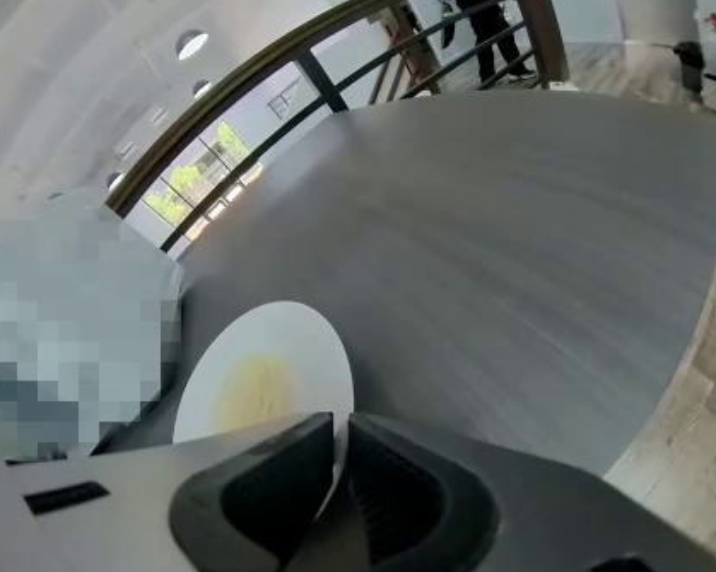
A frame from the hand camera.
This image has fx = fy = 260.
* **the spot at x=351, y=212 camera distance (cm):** 26.2
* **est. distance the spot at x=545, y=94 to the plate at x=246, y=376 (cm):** 40.1
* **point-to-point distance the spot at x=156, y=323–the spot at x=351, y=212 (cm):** 27.9
